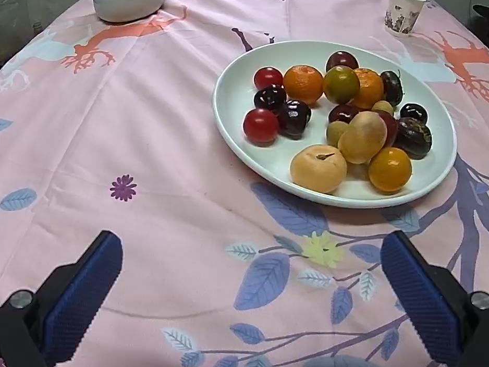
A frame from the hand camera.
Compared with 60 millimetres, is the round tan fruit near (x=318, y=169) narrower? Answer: yes
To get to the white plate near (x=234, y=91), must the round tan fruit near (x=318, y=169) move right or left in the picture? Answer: left
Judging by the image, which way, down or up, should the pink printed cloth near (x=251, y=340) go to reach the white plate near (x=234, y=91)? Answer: up
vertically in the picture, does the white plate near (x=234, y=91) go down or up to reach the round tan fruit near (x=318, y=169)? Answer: down
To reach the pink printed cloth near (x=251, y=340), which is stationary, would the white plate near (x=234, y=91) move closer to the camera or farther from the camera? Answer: closer
